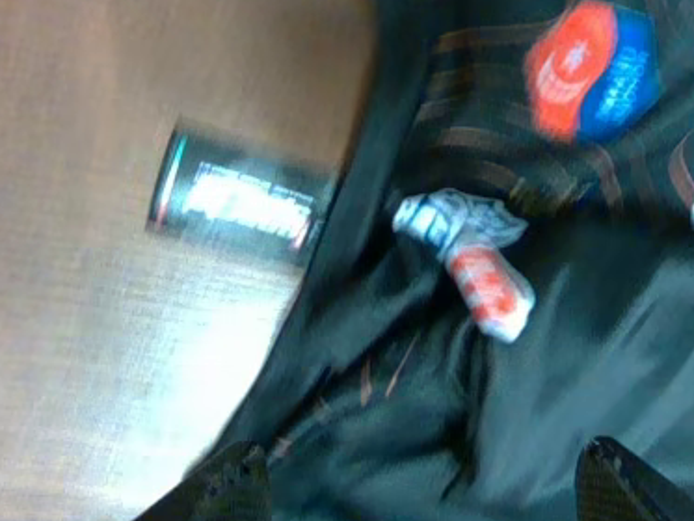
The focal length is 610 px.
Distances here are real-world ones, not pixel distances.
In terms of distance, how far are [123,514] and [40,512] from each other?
23mm

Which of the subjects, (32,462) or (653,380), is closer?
(653,380)

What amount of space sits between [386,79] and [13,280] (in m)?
0.114

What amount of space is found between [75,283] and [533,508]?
0.147 meters

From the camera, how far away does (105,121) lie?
167 mm

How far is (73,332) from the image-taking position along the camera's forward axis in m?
0.178

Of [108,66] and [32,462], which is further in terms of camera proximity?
[32,462]

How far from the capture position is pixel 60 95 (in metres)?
0.166

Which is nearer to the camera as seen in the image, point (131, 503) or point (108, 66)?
point (108, 66)

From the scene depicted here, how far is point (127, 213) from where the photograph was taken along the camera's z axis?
0.564 feet

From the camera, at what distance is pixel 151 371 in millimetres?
181

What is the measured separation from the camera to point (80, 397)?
182 millimetres

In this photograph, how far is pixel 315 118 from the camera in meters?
0.168

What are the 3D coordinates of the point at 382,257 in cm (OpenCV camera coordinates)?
(1.0, -0.1, 17.1)

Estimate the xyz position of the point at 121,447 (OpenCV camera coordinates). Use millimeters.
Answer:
(-64, 54, 185)

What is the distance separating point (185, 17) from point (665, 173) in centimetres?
13.9

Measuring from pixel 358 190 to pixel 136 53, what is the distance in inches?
2.65

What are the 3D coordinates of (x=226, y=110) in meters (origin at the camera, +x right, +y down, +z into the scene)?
(-0.032, -0.040, 0.167)

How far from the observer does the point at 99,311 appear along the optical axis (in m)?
0.177

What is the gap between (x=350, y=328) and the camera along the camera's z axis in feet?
0.561

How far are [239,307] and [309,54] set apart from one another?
0.239ft
